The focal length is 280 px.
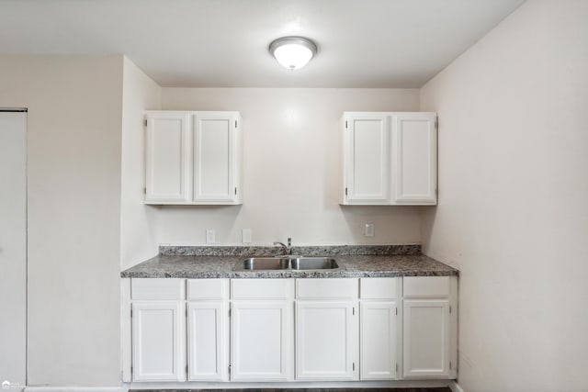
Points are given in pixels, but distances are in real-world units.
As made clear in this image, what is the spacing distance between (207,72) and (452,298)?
256cm

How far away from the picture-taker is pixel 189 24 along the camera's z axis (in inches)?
65.5

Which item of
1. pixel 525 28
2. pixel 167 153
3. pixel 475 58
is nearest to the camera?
pixel 525 28

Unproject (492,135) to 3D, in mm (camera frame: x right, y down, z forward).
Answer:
(1188, -362, 1701)

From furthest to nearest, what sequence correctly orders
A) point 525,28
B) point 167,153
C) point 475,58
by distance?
point 167,153, point 475,58, point 525,28

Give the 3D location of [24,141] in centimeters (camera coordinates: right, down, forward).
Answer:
(-192, -39, 203)

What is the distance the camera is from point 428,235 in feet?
8.28

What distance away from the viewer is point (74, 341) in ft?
6.55

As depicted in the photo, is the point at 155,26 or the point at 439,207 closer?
the point at 155,26

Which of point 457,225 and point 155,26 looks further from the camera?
point 457,225

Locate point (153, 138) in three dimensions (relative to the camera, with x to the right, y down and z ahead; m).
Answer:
(-1.14, -0.47, 2.31)

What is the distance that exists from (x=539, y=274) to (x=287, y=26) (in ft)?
6.13

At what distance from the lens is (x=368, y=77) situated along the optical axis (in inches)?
95.0

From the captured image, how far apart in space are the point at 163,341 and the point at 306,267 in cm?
125

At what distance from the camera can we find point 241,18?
1608 mm

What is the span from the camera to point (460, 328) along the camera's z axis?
6.68 feet

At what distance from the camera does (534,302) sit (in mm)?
1403

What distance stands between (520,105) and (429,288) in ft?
4.25

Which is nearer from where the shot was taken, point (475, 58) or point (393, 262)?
point (475, 58)

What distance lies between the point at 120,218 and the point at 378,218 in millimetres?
2132

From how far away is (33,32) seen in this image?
1.76m

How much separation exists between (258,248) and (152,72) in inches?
68.4

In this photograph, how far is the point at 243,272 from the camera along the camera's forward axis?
6.78ft
